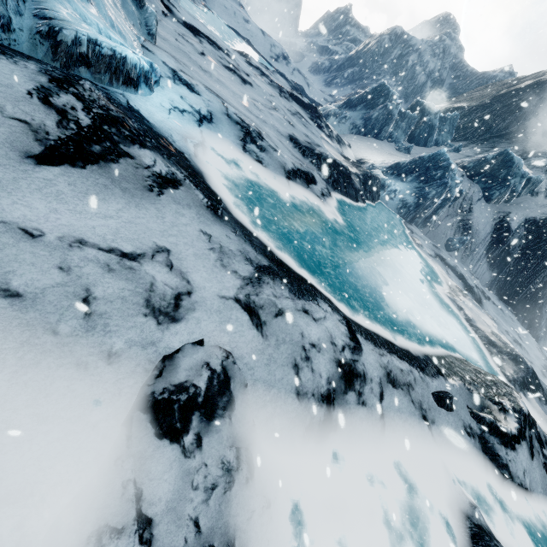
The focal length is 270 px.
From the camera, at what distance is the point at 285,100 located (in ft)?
70.9

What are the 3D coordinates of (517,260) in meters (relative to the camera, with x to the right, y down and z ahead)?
(23.75, -1.29, 26.62)

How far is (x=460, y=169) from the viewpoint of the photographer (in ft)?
93.4

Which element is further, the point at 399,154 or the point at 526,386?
the point at 399,154

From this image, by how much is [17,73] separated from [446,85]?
95241 mm

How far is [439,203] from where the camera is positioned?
25.1m

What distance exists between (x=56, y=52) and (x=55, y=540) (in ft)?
24.9

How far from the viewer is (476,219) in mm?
26828

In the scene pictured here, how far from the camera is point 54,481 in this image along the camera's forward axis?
87.4 inches

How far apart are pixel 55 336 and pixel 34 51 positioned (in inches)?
232

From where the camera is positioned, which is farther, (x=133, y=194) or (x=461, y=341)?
(x=461, y=341)

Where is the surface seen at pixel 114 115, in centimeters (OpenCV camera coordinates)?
(-261, -258, 448)

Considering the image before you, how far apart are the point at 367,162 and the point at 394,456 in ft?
89.7

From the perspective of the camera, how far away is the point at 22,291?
2652 millimetres

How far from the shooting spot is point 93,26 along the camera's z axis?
6309mm

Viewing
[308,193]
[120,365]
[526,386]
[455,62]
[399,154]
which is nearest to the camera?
[120,365]

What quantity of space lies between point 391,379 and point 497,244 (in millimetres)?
29062

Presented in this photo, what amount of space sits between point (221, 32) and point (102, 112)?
37.6 m

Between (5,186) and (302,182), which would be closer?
(5,186)

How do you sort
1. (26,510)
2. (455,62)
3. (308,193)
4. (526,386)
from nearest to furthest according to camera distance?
(26,510), (308,193), (526,386), (455,62)

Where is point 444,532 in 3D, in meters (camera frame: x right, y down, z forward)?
(2.73, 4.13, 4.36)

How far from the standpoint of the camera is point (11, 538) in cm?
195

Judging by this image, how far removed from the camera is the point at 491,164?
28297 millimetres
